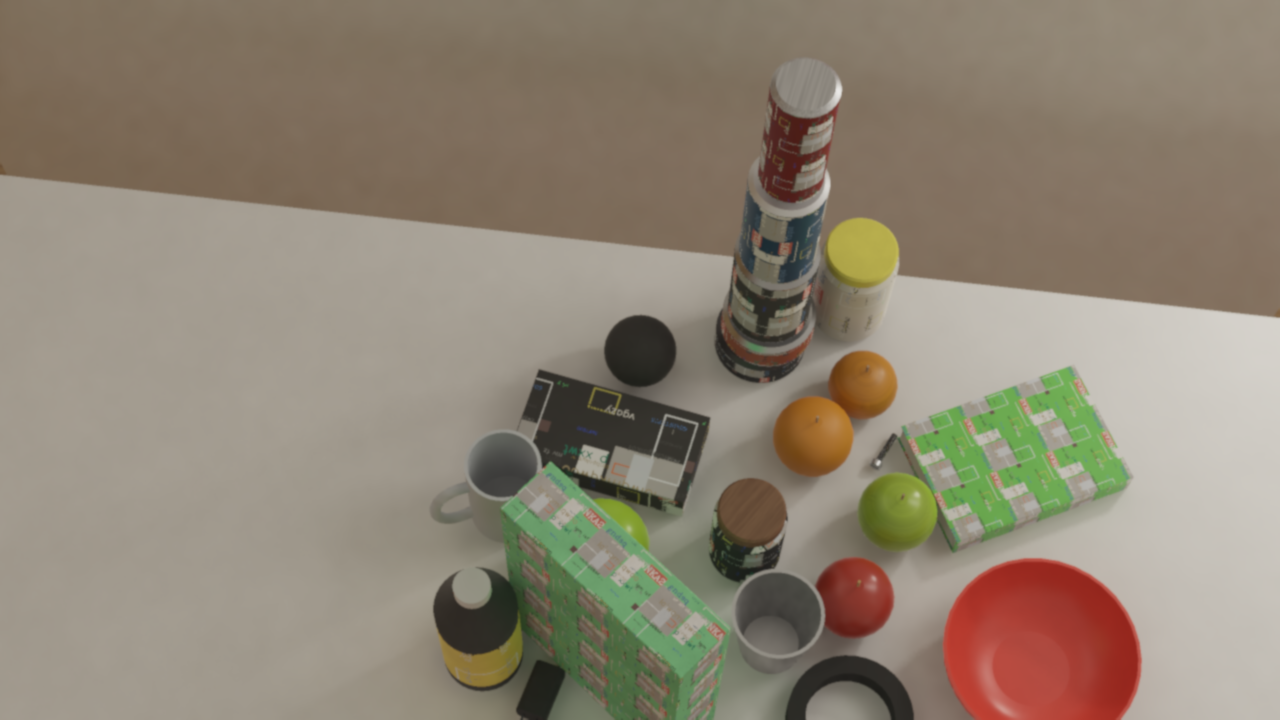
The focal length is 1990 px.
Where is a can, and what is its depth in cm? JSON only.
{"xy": [798, 129], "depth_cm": 147.9}
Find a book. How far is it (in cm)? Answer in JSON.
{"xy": [1015, 458], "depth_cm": 178.9}
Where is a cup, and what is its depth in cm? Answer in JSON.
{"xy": [776, 619], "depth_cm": 174.4}
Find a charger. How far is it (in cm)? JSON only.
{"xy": [540, 691], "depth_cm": 169.1}
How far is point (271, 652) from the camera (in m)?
1.727
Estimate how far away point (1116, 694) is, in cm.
169.6
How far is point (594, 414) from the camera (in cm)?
179.2
